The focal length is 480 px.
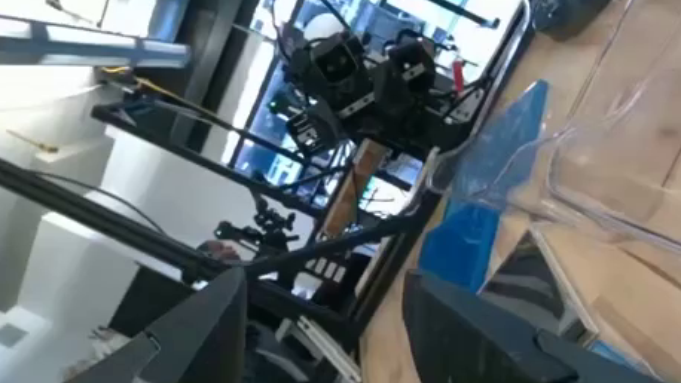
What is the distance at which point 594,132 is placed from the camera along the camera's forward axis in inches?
17.86

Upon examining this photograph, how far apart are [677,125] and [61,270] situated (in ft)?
12.022

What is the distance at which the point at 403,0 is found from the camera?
3.722 meters

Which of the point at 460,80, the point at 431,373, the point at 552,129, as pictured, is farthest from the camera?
the point at 460,80

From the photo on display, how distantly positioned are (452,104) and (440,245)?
21.4cm

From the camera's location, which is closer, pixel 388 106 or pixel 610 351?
pixel 610 351

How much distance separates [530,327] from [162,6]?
4.362 m

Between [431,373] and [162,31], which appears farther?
[162,31]

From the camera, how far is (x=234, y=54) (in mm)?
4085

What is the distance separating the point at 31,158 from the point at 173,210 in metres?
1.186

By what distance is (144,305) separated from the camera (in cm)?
229.4

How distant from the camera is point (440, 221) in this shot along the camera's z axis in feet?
2.304

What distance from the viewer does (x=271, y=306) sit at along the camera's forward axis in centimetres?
78.9

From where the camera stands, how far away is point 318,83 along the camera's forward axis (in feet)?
2.010

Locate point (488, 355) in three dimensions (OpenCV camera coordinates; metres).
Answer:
(0.023, 0.026, 0.077)

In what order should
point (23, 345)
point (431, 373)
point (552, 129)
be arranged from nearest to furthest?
point (431, 373), point (552, 129), point (23, 345)

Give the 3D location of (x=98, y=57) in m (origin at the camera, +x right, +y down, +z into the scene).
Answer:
(-1.644, -0.917, 3.197)

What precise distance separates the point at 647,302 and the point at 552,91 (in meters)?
0.315

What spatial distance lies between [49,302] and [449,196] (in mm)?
3498

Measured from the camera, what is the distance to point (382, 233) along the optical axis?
2.490 ft

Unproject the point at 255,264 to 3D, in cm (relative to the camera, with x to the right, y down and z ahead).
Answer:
(-13.3, 11.4, 74.2)

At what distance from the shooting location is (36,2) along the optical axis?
296.4 cm

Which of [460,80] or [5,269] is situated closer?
[460,80]
